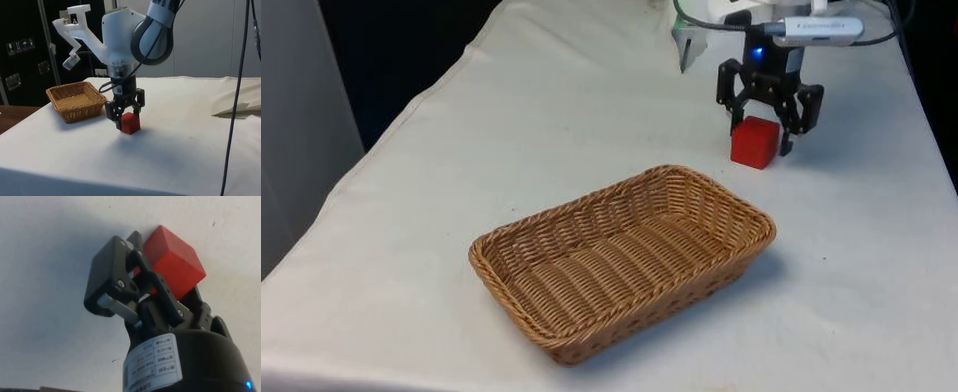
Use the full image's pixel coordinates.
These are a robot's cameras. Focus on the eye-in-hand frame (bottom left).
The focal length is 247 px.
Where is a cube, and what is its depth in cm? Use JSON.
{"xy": [173, 263], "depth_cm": 22.2}
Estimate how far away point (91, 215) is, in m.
0.243
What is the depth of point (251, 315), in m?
0.347
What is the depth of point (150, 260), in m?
0.234
